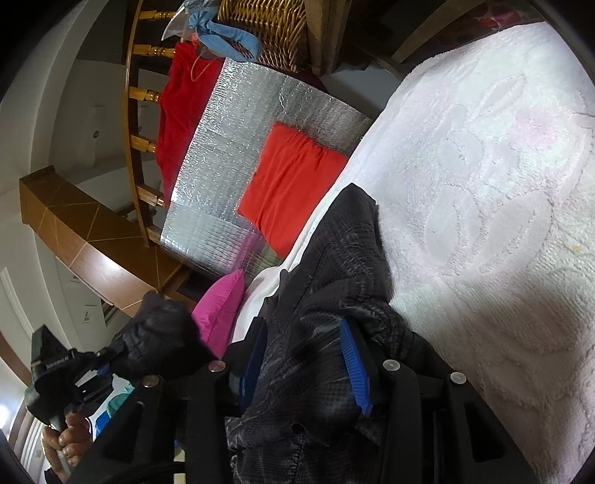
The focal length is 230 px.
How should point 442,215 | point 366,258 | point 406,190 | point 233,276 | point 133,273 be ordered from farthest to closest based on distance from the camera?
point 133,273 → point 233,276 → point 406,190 → point 366,258 → point 442,215

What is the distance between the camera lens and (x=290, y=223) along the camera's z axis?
72.1 centimetres

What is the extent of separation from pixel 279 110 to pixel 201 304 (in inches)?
29.69

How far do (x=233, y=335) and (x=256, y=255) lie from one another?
51.7 cm

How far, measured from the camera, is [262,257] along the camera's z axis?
1.094m

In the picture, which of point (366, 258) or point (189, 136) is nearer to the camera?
point (366, 258)

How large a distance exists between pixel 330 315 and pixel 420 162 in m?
0.158

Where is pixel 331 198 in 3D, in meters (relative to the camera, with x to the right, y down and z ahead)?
(0.066, -0.136, 0.482)

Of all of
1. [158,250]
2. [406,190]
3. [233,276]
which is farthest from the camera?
[158,250]

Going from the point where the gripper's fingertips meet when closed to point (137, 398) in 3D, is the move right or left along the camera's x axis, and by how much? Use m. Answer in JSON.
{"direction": "left", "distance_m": 0.056}

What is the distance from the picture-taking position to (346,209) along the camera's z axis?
0.193 m

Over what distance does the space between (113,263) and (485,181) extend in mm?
1387

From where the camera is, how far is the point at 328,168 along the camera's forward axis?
2.096ft

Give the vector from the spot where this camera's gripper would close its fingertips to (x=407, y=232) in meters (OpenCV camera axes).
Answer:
(0.080, -0.058, 0.032)

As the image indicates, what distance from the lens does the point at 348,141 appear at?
2.556 feet

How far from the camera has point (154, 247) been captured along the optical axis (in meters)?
1.164

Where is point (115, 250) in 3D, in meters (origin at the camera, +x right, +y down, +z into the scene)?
(-1.042, -0.060, 0.967)

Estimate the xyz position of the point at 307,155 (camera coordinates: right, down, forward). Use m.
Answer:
(0.020, -0.341, 0.679)

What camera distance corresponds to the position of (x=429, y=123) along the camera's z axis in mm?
174

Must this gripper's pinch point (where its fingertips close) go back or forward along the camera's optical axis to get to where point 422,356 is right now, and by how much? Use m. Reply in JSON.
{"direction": "back", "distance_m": 0.036}

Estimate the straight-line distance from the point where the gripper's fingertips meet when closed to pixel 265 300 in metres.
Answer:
0.399

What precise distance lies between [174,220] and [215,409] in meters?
1.135

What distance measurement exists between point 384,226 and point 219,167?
0.880 metres

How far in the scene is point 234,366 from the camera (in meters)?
0.078

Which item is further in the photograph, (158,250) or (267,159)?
(158,250)

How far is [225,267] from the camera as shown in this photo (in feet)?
3.705

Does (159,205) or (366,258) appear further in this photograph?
(159,205)
